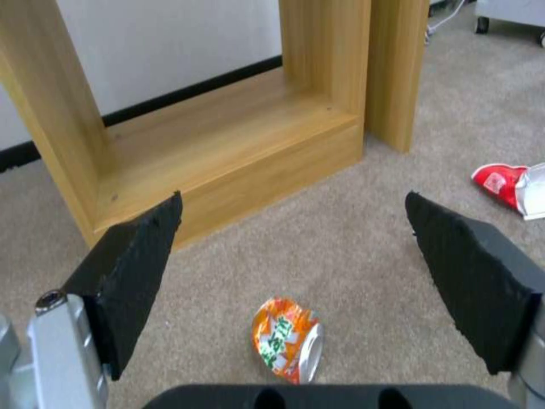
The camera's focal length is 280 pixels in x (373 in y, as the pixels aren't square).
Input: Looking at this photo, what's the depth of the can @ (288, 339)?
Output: 0.362 m.
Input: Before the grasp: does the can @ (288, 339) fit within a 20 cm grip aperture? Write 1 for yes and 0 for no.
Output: 1
